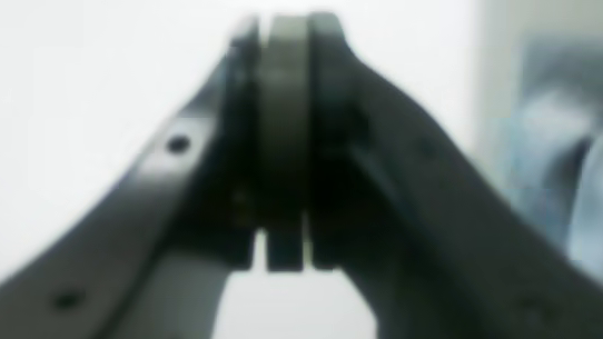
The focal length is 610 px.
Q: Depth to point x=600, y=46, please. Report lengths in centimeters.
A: 29.1 centimeters
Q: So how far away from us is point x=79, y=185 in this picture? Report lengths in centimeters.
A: 31.0 centimeters
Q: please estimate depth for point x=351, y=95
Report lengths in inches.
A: 3.6 inches
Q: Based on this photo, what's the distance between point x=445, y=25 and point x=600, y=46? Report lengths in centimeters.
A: 7.4 centimeters
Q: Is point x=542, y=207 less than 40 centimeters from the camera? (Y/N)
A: Y
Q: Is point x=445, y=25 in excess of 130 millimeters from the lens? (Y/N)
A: Y
